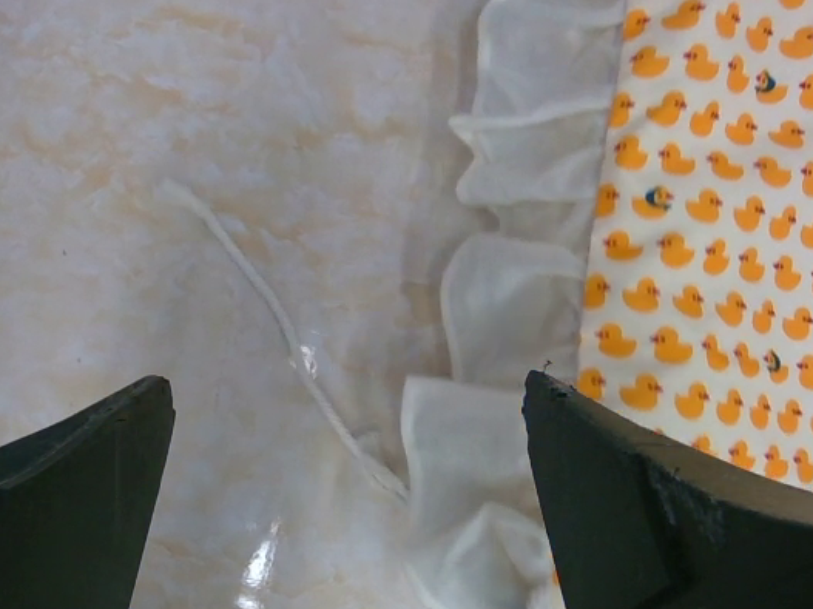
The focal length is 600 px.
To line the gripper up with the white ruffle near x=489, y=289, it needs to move 75 mm to the right.
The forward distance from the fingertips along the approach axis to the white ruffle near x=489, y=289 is 130 mm.
